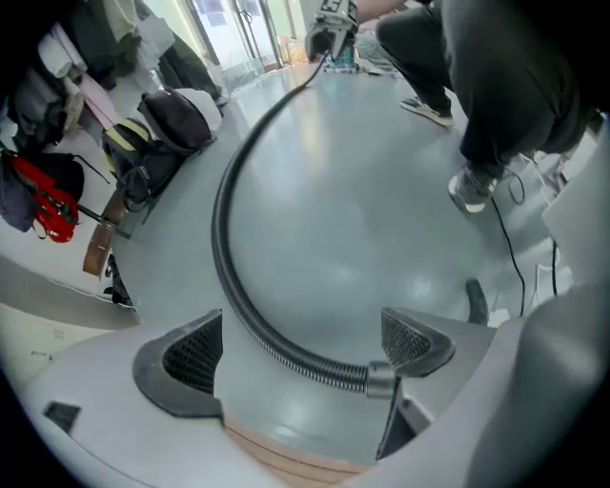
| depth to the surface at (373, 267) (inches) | 10 |
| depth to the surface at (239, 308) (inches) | 9 |
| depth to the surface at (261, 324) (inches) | 9 |
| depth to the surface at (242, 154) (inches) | 18 |
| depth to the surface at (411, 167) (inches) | 13 |
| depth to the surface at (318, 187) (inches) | 13 |
